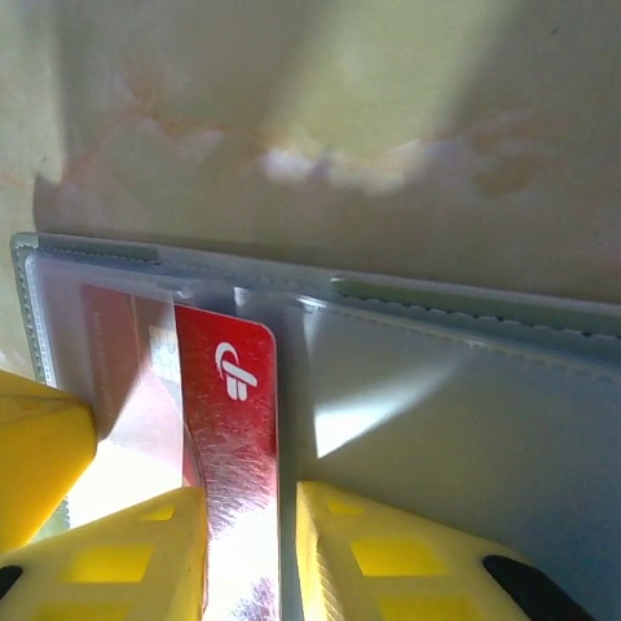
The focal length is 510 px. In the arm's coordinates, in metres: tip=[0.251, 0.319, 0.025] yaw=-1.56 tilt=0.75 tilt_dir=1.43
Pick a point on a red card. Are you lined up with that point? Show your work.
Red card: at (228, 375)
Spot straight below the gripper: (261, 500)
Error right in the picture: about -0.006 m
Error up in the picture: about 0.025 m
Picture right, in the arm's axes = (cos(yaw), sin(yaw)) = (cos(-1.56), sin(-1.56)) = (0.011, -1.000)
Picture up, in the arm's axes = (-sin(yaw), cos(yaw)) = (1.000, 0.011)
Move = error right * picture right + error up * picture up = -0.006 * (0.011, -1.000) + 0.025 * (1.000, 0.011) = (0.025, 0.006) m
Target = tip + move = (0.251, 0.319) + (0.025, 0.006) = (0.276, 0.325) m
Length of the move = sqrt(0.025^2 + 0.006^2) = 0.026 m
Lined up (within 0.02 m)? 0.026 >= 0.02, so no
